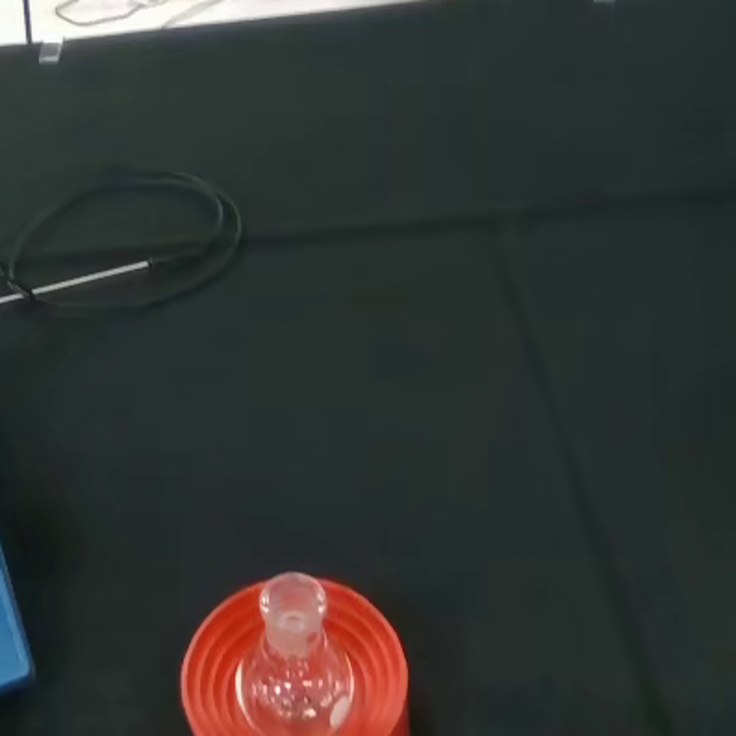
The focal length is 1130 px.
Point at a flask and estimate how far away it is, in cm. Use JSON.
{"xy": [291, 662], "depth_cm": 46.0}
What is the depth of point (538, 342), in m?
0.682
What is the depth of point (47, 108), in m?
0.948
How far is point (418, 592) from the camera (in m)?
0.557
